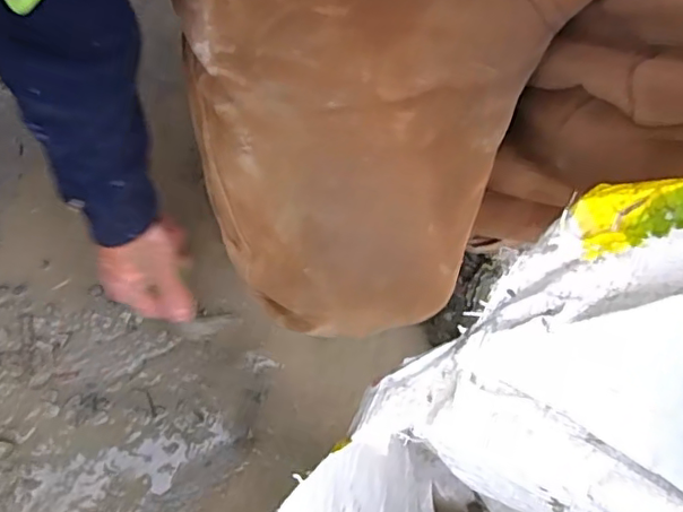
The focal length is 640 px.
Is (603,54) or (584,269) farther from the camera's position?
(603,54)

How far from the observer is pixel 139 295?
54.5 cm

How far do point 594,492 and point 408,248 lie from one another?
8.10 inches

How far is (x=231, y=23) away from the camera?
400 mm

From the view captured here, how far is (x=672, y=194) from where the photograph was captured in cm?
23.0

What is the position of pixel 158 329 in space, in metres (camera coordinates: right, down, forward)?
(-0.191, 0.077, 0.645)

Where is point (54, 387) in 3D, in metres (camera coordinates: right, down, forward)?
(-0.287, 0.131, 0.607)

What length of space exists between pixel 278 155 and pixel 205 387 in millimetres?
311

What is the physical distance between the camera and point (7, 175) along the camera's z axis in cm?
69.0

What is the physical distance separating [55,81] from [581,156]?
0.345 metres

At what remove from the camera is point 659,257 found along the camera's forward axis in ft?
0.798

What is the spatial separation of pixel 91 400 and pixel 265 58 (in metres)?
0.395

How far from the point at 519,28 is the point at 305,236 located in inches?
6.71

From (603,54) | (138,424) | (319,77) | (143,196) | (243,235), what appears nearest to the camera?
(603,54)

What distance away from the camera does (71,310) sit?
63.8cm

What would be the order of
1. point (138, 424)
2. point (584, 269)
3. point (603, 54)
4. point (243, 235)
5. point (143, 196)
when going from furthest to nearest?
point (138, 424) > point (143, 196) > point (243, 235) > point (603, 54) > point (584, 269)

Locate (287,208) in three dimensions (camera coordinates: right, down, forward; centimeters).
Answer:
(-3.6, -3.0, 40.9)

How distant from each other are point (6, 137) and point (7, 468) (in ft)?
1.214

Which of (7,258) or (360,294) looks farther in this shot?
(7,258)

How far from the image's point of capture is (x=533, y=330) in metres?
0.249

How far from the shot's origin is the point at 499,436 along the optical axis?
255 millimetres

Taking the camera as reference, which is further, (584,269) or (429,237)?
(429,237)

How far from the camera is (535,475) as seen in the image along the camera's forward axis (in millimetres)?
248
